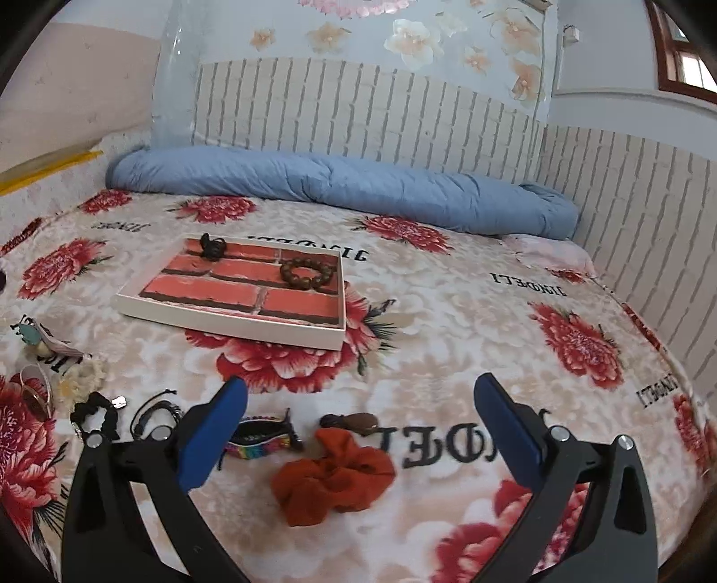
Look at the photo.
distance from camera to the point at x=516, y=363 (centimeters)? The camera is 36.6 cm from the point at x=516, y=363.
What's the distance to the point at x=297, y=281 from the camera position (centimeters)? 44.2 cm.
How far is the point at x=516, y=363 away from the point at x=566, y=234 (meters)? Straight line: 0.837 m.
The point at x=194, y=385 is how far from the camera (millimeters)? 250 mm, roughly.
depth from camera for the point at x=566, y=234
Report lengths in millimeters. The camera is 857 mm from the point at x=566, y=234.
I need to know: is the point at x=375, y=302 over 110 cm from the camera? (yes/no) no
